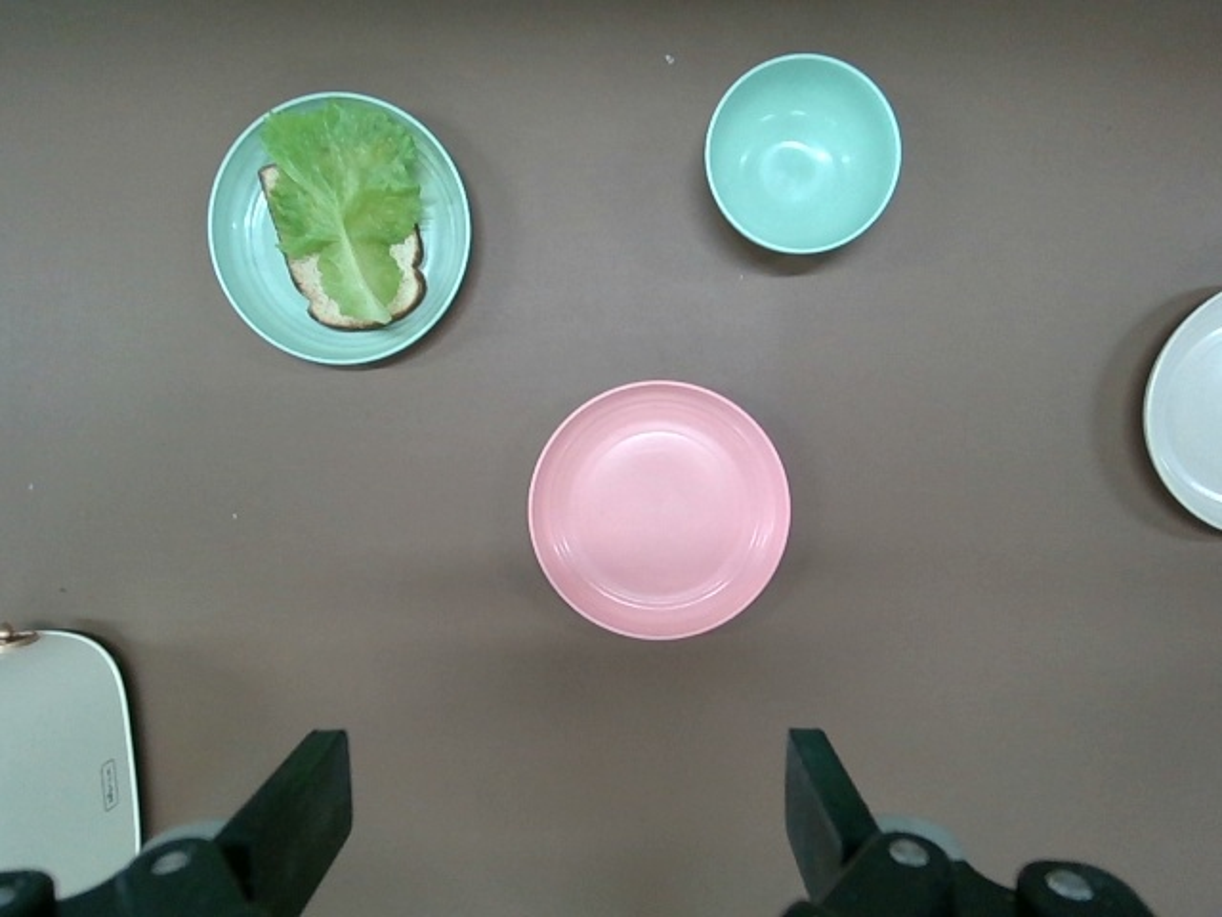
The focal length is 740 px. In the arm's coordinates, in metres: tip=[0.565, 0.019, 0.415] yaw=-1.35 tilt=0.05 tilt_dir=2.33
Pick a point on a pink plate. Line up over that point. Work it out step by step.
Pink plate: pixel (659, 491)
Spot straight below the gripper: (626, 485)
Offset right in the image ≈ 0.025 m
Offset up in the image ≈ -0.006 m
Image right, in the arm's axes = (cos(yaw), sin(yaw)) = (cos(-1.35), sin(-1.35)) = (0.219, -0.976)
Image up, in the arm's axes = (-sin(yaw), cos(yaw)) = (0.976, 0.219)
Move = offset right × image right + offset up × image up = 0.025 × (0.219, -0.976) + (-0.006) × (0.976, 0.219) = (0.000, -0.026) m
Target = tip + move = (0.565, 0.019) + (0.000, -0.026) = (0.565, -0.007) m
Length of the move = √(0.000² + (-0.026)²) = 0.026 m
Lined up already (within 0.02 m)? 0.026 ≥ 0.02, so no
